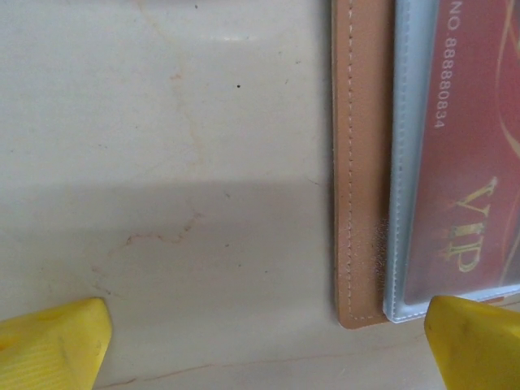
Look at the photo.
Prompt: Sweeping your eyes across from the left edge, would the dark red card seen at column 465, row 248 be seen before or after the midpoint?
Response: after

Prompt: Which direction in the camera image, right or left, would you advise sending the gripper so it ends up nearer the dark red card seen at column 465, row 248?
Response: right

